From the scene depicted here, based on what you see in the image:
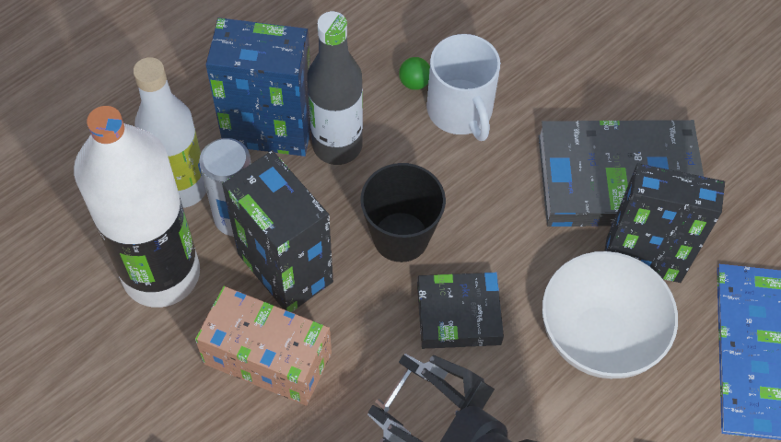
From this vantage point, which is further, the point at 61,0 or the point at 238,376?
the point at 61,0

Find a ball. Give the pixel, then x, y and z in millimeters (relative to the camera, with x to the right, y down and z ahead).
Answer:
(414, 73), at (29, -177, 1368)

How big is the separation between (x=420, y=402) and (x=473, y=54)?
1.381 feet

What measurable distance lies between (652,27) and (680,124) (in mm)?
170

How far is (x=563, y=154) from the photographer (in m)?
1.324

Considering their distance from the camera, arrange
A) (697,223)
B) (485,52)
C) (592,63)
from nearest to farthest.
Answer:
1. (697,223)
2. (485,52)
3. (592,63)

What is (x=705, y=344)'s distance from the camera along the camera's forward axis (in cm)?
125.0

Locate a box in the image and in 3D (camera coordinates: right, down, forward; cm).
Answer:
[666,219], at (28.3, -0.1, 117.1)

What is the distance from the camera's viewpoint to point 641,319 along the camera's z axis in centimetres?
125.1

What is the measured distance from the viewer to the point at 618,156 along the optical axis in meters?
1.324

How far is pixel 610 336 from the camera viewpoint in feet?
4.095

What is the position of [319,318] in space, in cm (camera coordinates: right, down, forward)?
(-7.9, 10.7, 125.6)

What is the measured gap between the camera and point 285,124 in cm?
129.6

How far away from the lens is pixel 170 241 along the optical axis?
45.35 inches

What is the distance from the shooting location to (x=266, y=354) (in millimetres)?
1156

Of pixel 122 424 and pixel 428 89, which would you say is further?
pixel 428 89

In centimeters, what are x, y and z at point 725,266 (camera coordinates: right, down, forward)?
(37.7, 5.1, 128.4)

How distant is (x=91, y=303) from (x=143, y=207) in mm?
239

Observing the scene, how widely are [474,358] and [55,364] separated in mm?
451
